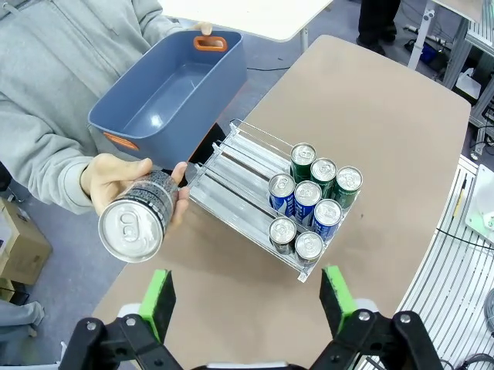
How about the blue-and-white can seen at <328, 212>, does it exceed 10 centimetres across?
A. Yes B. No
B
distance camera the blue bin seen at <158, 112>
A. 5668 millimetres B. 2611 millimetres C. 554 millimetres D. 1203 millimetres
C
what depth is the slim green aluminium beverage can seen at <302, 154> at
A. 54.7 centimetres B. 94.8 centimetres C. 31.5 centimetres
A
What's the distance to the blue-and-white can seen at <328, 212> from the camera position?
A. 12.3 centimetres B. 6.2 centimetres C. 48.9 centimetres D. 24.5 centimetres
C
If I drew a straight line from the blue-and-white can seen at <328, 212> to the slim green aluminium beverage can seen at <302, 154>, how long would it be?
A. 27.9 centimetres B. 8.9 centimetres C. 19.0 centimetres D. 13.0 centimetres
D
